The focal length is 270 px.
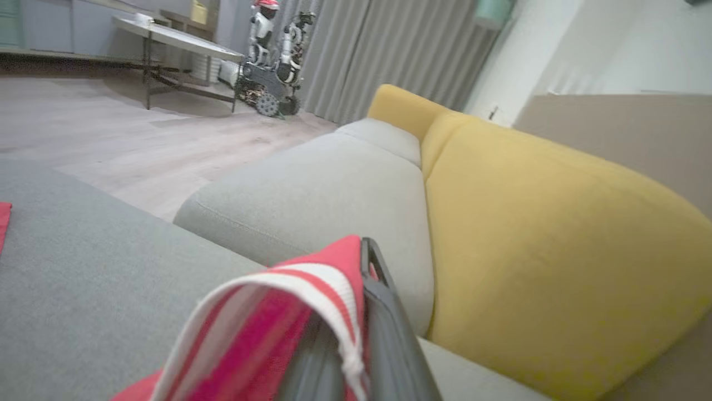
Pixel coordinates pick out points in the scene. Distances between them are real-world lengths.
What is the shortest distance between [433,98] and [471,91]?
1.386 feet

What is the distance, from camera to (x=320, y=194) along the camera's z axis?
2.240 feet

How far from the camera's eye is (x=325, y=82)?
131.93 inches

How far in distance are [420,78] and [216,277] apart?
11.165 feet

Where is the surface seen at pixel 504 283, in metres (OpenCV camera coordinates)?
(0.234, 0.095, 0.435)

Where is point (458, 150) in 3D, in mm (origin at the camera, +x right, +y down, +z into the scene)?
(389, -283, 1057)

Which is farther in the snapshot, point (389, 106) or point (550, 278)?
point (389, 106)

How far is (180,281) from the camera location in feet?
1.04

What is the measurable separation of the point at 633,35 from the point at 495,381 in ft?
5.80

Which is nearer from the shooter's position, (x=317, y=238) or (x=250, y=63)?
(x=317, y=238)

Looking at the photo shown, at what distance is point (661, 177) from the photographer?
0.55m

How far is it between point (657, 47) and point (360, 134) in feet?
4.44

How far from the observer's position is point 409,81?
3.17 meters

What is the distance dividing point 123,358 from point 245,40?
3.97 meters

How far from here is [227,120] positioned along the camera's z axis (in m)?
2.06

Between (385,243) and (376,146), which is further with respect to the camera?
(376,146)

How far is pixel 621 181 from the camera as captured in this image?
38.1 centimetres

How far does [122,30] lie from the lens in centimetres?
181.3

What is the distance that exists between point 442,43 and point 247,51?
2.27 m

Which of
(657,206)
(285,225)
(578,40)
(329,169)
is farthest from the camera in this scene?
(578,40)

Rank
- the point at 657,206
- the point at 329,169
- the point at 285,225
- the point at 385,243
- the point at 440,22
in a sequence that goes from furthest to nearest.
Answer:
the point at 440,22, the point at 329,169, the point at 385,243, the point at 285,225, the point at 657,206

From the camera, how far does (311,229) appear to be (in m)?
0.57

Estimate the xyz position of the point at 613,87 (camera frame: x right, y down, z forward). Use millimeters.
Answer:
(1182, -630, 1214)
